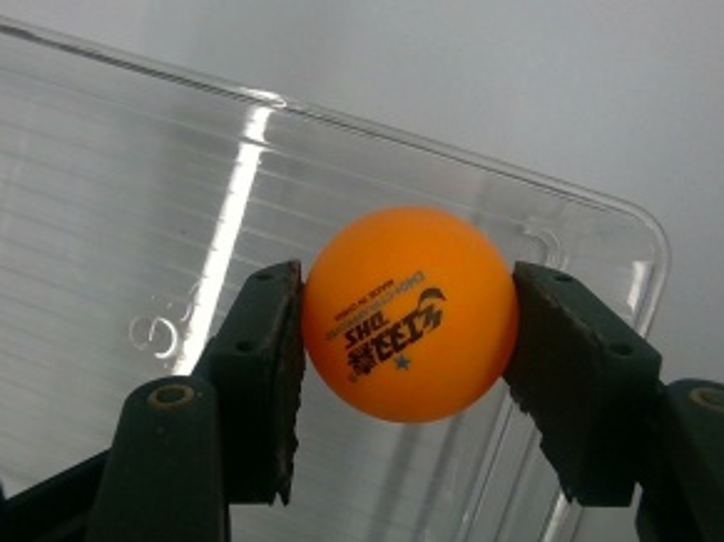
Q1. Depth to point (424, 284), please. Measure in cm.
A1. about 7.8cm

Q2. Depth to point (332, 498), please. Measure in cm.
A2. about 19.8cm

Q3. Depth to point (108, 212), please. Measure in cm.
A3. about 20.0cm

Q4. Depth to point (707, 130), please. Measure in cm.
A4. about 17.6cm

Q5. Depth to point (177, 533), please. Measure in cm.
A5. about 4.7cm

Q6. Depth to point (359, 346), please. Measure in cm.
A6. about 7.9cm

